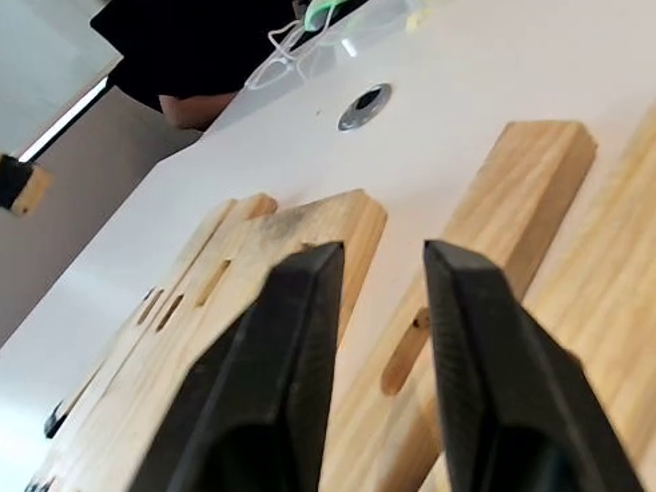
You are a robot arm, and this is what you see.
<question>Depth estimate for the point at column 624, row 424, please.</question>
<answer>0.088 meters</answer>
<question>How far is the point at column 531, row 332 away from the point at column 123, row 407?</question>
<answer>0.255 meters</answer>
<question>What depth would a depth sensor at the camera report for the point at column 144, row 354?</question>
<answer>0.275 meters</answer>
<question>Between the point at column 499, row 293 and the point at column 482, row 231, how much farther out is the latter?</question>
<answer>0.076 meters</answer>
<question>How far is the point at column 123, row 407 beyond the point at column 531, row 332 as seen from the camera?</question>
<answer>0.189 meters</answer>
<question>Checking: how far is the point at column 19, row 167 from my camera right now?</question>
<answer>0.226 meters</answer>
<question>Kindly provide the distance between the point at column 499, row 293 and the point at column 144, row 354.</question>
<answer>0.260 meters</answer>
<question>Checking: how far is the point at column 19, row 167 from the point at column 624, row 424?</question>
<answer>0.277 meters</answer>
